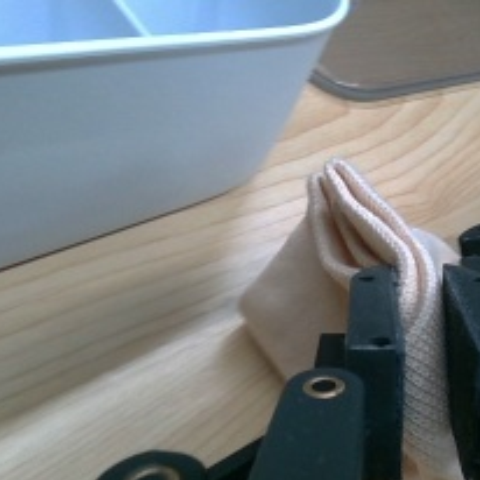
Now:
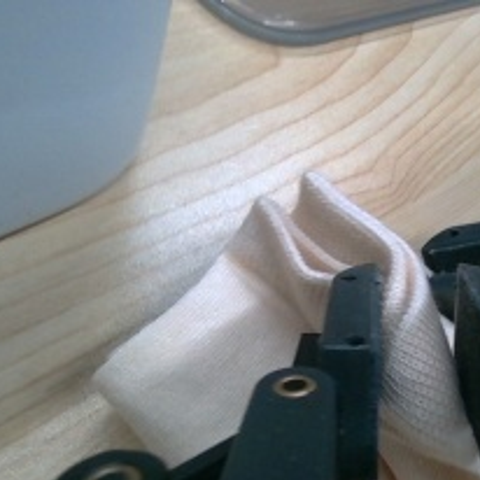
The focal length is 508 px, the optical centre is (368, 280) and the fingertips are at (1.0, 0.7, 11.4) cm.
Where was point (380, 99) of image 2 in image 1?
[421, 141]
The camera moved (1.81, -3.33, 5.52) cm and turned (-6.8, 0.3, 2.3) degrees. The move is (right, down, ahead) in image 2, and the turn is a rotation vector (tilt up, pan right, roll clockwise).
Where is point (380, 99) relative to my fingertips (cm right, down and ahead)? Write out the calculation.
Match in image 1: (421, 141)
Lens distortion: small
With the camera's turn undone = (421, 141) rotated by (6.8, -0.3, -2.3) degrees = (413, 72)
Disparity in x = 413 − 380 = 33 px
Pixels from centre = 413 − 368 = 45 px
Depth = (focal length × move right − pixels from centre × move ahead) ÷ disparity = (508 × 1.81 − 45 × 5.52) ÷ 33 = (919.48 − 248.4) ÷ 33 = 671.08 ÷ 33 = 20.3 cm
Right of the camera = (x − centre x) × depth ÷ focal length = (380 − 368) × 20.3 ÷ 508 = 0.5 cm
Down from the camera = (y − centre y) × depth ÷ focal length = (99 − 280) × 20.3 ÷ 508 = -7.2 cm
Offset = (right, down, depth) − fingertips = (0.5, -7.2, 20.3) − (1.0, 0.7, 11.4) = (-0.5, -7.9, 8.9) cm
Between the fingers? no
